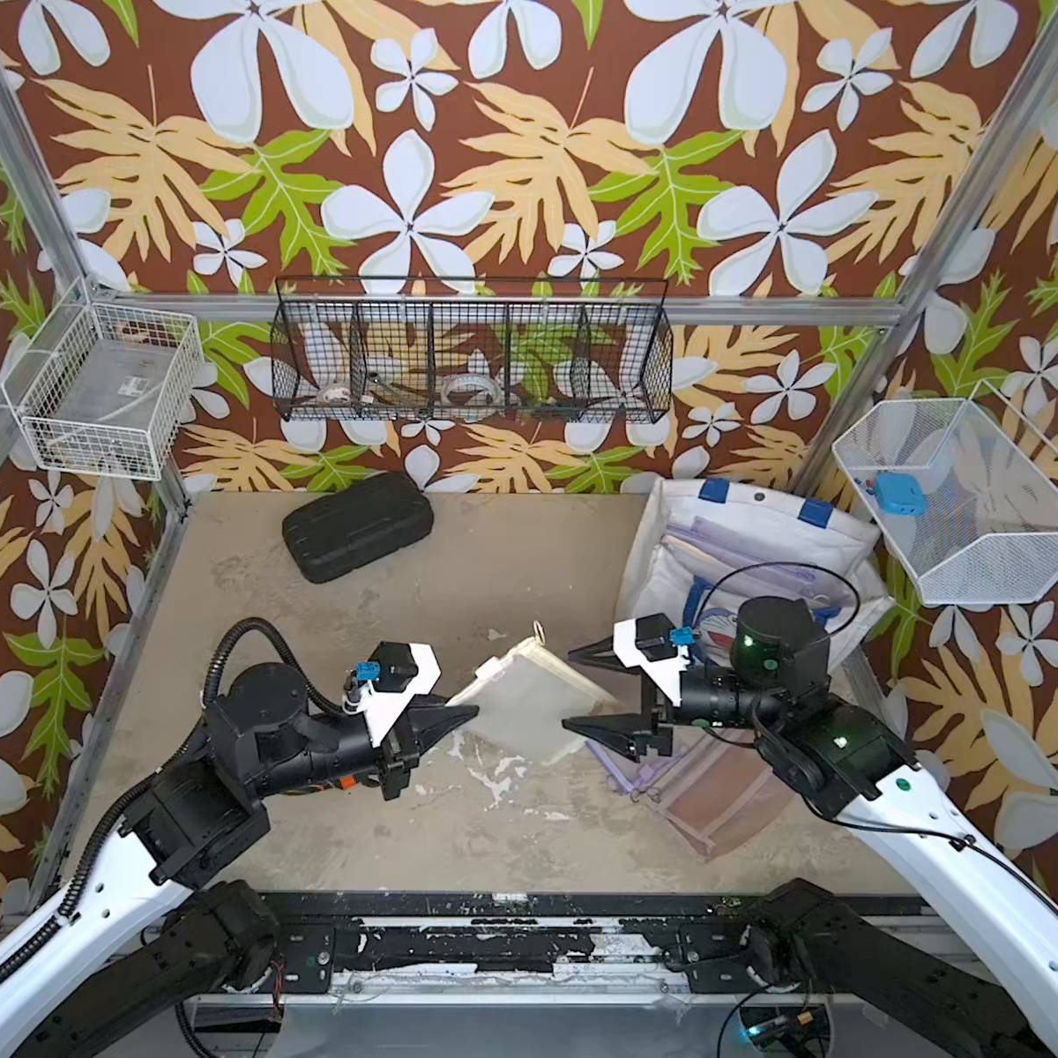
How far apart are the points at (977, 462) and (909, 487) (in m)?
0.08
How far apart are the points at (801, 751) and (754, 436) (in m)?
0.79
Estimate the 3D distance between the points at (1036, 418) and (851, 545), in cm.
24.3
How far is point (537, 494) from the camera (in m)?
1.26
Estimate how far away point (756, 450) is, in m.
1.18
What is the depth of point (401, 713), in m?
0.52
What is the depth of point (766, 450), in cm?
117.6
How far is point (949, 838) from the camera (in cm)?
46.0
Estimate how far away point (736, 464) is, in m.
1.21
